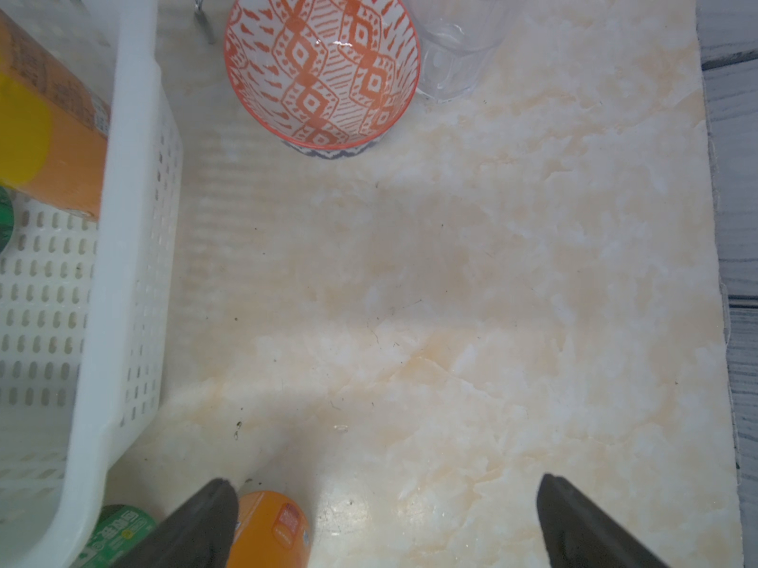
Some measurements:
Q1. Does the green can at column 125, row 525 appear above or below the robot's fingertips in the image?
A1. Below

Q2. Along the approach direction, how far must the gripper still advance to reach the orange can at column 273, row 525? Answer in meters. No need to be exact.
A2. 0.05

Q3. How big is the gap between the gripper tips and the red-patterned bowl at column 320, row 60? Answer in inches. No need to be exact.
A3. 10

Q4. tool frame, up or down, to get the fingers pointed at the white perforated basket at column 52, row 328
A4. down

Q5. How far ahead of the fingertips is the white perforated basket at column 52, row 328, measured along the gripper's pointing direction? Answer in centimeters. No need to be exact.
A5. 12

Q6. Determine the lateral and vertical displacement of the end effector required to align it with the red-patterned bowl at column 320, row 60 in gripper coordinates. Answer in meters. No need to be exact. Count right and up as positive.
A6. -0.05, 0.13

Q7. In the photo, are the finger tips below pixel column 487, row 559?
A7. No

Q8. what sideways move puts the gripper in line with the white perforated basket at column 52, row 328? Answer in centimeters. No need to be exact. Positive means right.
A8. -23

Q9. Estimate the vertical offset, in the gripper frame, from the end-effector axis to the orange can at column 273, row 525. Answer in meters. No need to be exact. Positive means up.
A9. -0.10

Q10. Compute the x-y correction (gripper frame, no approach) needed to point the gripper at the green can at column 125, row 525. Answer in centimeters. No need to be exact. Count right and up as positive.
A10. -16, -11

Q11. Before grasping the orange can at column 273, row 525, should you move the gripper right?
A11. No

